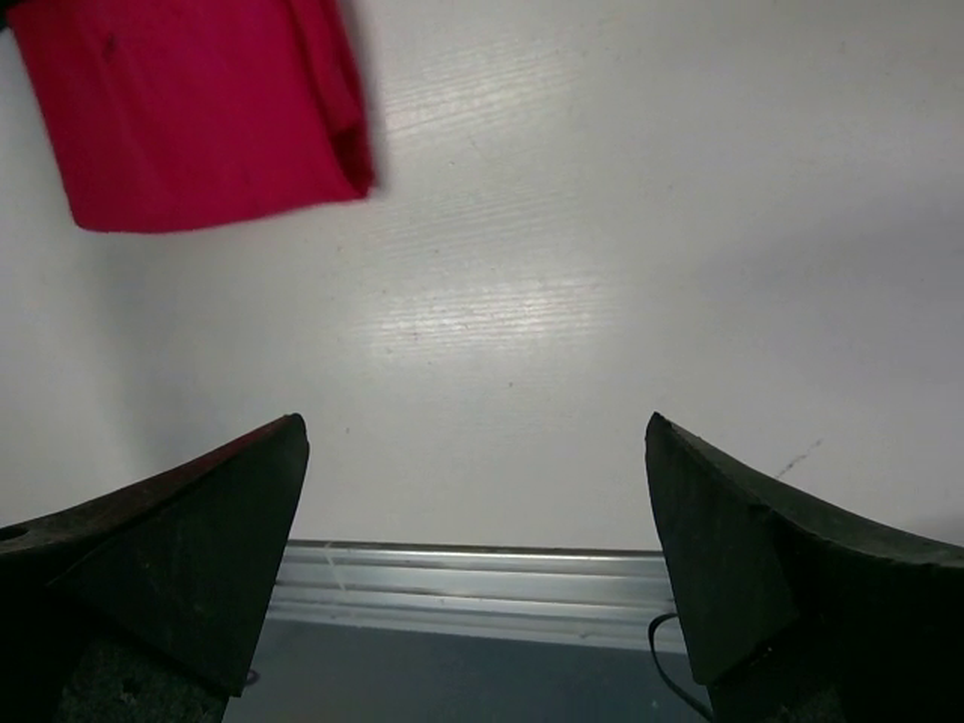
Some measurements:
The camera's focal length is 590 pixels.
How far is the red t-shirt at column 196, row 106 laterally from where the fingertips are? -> About 19.3cm to the left.
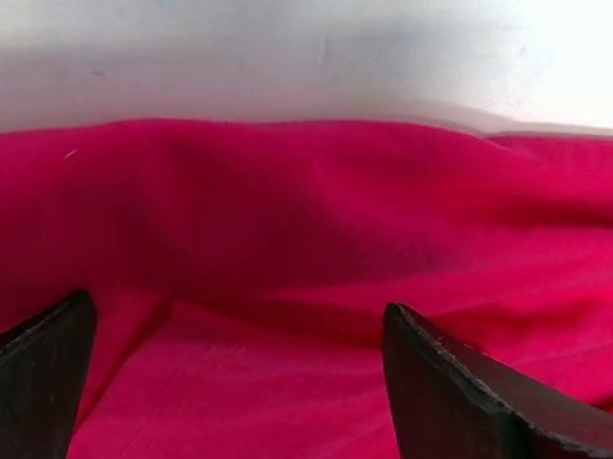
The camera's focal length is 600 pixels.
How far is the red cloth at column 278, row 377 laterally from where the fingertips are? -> About 1.1cm to the right.
